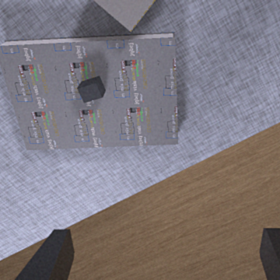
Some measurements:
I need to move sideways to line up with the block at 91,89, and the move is 8.4 cm to the left.
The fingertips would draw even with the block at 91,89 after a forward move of 26.2 cm.
